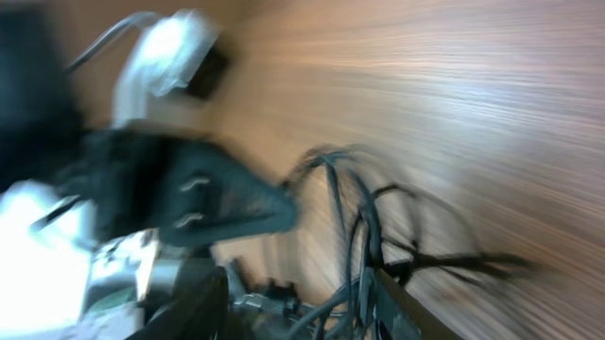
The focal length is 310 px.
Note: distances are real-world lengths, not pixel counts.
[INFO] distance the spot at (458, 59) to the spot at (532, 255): 0.16 m
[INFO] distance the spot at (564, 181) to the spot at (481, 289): 0.09 m
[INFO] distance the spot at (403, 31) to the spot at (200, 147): 0.26 m
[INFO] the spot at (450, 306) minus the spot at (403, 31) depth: -0.10 m
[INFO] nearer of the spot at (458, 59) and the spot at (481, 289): The spot at (481, 289)
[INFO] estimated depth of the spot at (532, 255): 0.19 m
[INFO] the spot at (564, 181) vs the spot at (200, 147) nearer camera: The spot at (200, 147)
